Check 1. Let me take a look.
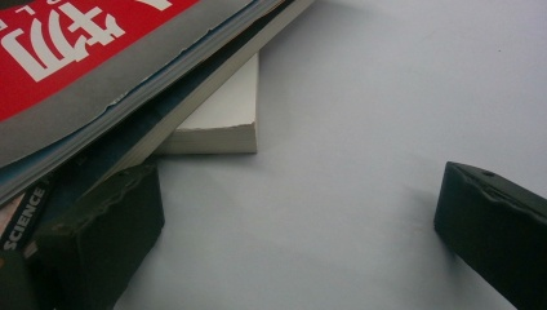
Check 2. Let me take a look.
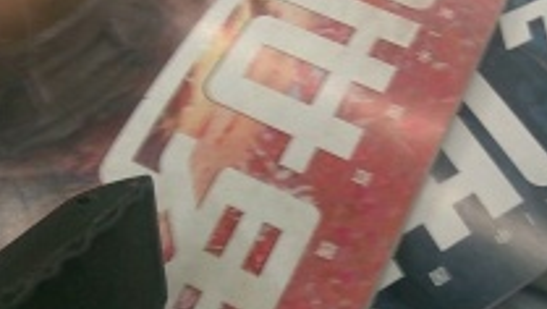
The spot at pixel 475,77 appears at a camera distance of 0.118 metres.
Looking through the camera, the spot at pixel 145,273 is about 0.081 metres away.
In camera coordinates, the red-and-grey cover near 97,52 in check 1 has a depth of 0.083 metres.
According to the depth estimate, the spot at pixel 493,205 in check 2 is 0.103 metres from the camera.
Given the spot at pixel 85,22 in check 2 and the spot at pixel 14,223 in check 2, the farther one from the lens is the spot at pixel 85,22 in check 2.
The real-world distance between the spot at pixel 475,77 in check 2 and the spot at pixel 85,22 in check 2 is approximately 0.083 metres.
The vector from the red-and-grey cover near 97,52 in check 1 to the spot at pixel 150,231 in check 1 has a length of 0.055 metres.
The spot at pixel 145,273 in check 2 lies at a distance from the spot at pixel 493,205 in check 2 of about 0.063 metres.
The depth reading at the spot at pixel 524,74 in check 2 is 0.118 metres.
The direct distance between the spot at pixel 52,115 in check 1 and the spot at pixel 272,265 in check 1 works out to 0.075 metres.
